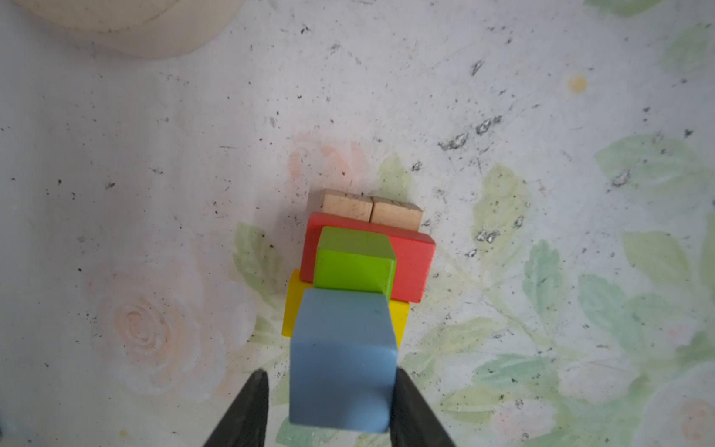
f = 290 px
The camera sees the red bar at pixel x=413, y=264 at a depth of 6 inches.
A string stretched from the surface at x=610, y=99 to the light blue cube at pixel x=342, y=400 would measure 7 inches.
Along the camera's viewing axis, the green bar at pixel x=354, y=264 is 4 inches out.
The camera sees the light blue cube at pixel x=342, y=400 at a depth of 3 inches.
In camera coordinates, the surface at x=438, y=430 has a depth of 3 inches.
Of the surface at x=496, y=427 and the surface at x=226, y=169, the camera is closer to the surface at x=226, y=169.
